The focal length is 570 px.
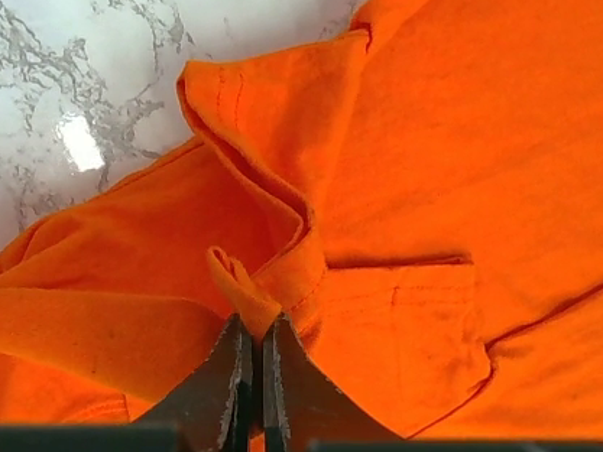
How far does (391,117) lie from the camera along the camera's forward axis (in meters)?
0.230

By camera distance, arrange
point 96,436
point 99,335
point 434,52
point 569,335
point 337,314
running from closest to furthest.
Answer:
point 96,436 < point 99,335 < point 434,52 < point 337,314 < point 569,335

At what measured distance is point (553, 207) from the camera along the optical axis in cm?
25.9

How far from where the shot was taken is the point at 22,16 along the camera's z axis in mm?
193

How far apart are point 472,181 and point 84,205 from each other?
159mm

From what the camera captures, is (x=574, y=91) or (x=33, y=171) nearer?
(x=33, y=171)

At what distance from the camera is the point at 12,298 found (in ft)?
0.591

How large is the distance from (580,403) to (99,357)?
0.254m

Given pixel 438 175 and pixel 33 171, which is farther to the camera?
pixel 438 175

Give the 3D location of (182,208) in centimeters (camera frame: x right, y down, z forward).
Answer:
(-4.5, -0.6, 21.2)

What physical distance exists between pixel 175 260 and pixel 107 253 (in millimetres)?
25

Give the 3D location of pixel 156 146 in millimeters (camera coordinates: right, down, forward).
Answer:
(-56, -31, 217)

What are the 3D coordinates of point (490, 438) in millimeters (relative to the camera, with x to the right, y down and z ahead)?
(11, 13, 34)

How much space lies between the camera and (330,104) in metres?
0.205

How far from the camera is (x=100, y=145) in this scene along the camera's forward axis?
21.2cm

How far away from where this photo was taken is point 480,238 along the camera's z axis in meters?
0.256

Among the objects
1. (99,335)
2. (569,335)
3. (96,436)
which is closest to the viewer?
(96,436)

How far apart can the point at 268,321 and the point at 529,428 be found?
22.7 cm

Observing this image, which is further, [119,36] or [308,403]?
[119,36]

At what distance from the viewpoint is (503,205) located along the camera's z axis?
9.98 inches

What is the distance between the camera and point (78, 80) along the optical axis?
203mm

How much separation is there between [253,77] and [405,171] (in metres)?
0.077

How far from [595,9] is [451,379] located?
0.555 ft
